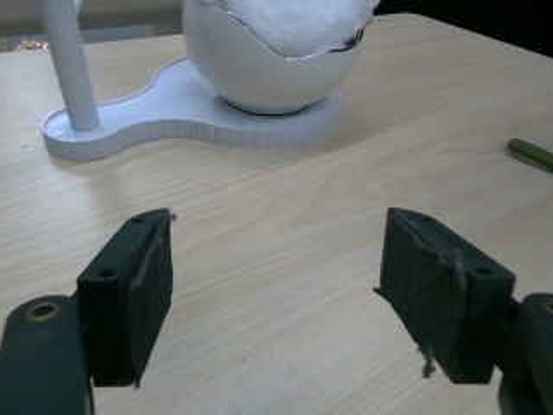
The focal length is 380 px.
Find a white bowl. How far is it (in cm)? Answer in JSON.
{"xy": [268, 82], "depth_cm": 25.3}
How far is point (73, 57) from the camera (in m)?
0.233
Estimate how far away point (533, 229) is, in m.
0.237
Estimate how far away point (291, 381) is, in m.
0.153
